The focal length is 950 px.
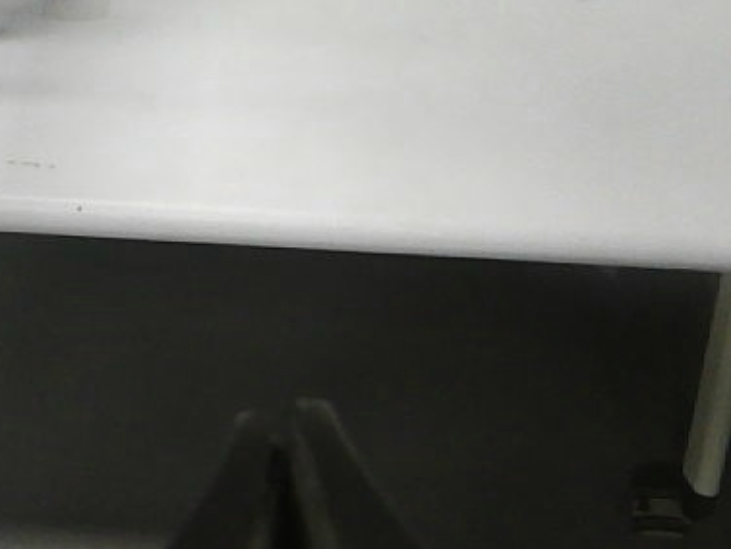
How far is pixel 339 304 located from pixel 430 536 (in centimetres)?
27.8

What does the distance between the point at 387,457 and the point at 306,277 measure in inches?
9.01

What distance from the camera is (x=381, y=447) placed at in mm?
1092

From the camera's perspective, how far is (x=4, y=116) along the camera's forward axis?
0.40 metres

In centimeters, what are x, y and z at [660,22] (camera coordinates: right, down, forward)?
(13.3, -11.4, 44.3)

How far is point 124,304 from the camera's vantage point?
1.12 m

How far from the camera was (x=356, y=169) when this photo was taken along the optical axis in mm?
405

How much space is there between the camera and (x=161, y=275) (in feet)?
3.73

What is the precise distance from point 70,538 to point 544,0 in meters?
0.83

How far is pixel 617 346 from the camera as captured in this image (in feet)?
3.78

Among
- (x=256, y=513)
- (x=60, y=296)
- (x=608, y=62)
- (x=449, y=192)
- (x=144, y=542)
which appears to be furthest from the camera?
(x=60, y=296)

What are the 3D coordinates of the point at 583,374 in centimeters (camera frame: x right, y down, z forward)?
(24.8, 11.3, 113.7)

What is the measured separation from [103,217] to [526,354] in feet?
2.67

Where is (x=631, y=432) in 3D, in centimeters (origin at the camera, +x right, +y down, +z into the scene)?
(29.5, 17.5, 111.8)

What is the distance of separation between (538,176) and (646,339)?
0.80 m

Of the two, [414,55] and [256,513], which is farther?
[414,55]

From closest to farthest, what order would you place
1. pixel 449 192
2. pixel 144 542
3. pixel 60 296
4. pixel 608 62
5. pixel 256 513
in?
1. pixel 256 513
2. pixel 449 192
3. pixel 608 62
4. pixel 144 542
5. pixel 60 296

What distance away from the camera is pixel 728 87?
1.419 ft

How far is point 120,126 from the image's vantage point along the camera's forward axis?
0.40m

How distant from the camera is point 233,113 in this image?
1.345 feet

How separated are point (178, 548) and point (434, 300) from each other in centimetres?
107.6

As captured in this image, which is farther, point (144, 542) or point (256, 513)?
point (144, 542)
